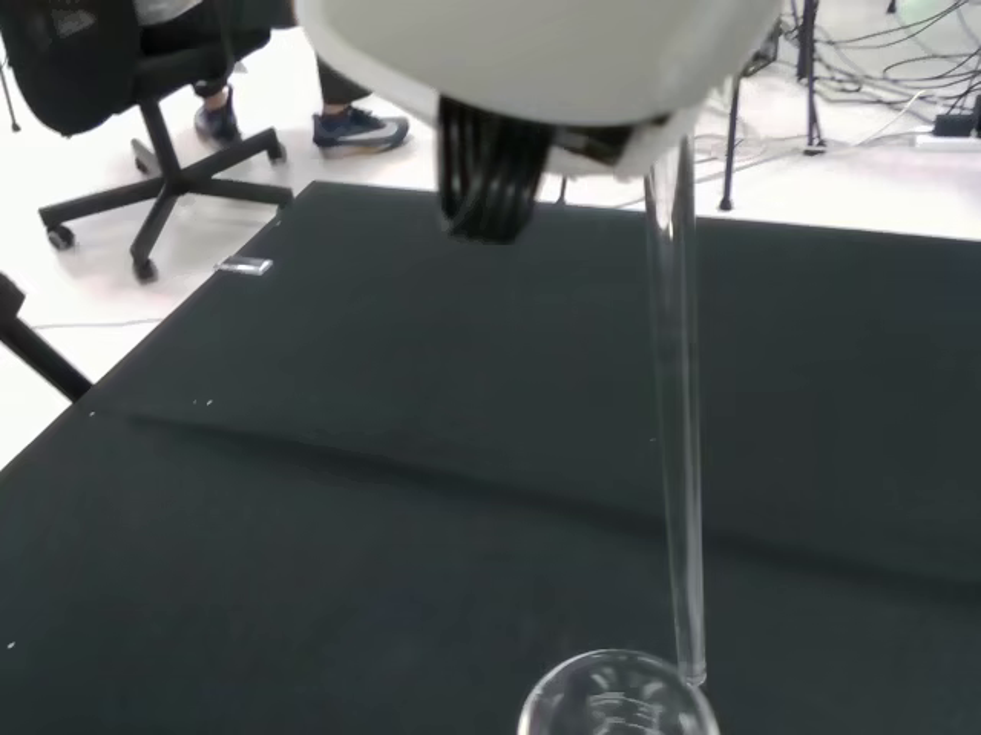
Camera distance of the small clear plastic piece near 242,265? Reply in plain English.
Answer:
The camera's distance to the small clear plastic piece near 242,265 comes out to 78.4cm.
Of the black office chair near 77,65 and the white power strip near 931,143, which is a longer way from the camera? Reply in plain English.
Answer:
Seen from the camera, of the black office chair near 77,65 and the white power strip near 931,143 the further one is the white power strip.
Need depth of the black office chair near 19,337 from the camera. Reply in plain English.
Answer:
The camera sees the black office chair near 19,337 at a depth of 65.6cm.
